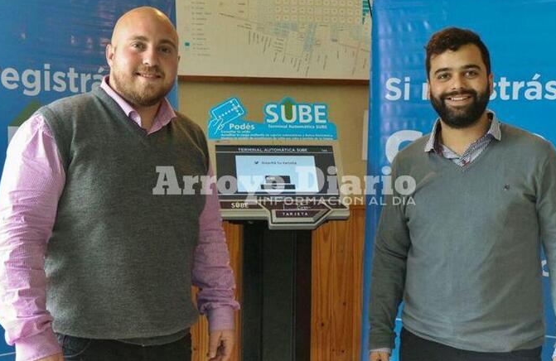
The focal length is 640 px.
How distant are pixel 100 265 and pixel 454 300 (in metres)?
0.92

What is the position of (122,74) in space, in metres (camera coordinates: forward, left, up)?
(1.62, 0.39, 0.27)

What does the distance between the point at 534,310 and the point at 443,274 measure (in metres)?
0.25

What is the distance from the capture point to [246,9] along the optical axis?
3165mm

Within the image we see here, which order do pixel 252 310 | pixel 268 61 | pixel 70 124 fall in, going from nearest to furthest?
pixel 70 124 < pixel 252 310 < pixel 268 61

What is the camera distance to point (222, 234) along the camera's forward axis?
1.84 m

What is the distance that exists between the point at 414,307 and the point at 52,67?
1.43 m

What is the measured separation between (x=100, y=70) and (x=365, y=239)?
4.03 feet

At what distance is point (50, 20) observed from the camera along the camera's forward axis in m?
2.18

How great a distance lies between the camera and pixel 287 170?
2252mm

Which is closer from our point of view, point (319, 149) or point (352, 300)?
point (319, 149)

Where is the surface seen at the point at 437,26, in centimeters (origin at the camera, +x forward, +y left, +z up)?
(248, -62, 60)

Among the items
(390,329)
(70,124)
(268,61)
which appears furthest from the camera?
(268,61)

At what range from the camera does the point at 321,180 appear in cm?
224

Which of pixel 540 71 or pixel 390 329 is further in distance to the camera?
pixel 540 71

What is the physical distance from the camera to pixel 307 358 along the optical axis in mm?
2252

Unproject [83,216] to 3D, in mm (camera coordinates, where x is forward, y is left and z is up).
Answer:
(1502, 457, -85)

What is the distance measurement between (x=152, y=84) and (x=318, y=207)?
30.5 inches

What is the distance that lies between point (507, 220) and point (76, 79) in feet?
4.95

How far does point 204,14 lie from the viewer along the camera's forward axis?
3.14m

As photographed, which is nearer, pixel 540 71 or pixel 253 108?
pixel 540 71

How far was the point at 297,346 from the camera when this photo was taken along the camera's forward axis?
2235 millimetres

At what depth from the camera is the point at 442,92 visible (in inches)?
69.9
